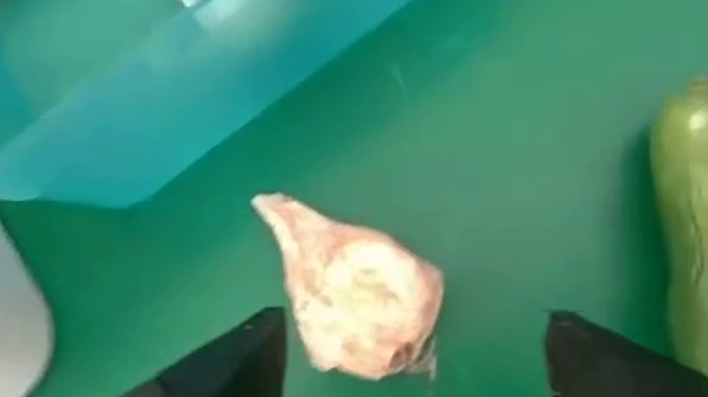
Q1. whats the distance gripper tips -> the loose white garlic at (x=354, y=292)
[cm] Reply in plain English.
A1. The gap from the gripper tips to the loose white garlic at (x=354, y=292) is around 3.2cm.

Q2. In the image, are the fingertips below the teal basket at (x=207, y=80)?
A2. Yes.

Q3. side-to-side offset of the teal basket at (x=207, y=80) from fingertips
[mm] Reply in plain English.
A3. With respect to the gripper tips, the lateral displacement of the teal basket at (x=207, y=80) is 50mm to the left.

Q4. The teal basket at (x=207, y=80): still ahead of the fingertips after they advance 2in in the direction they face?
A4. yes

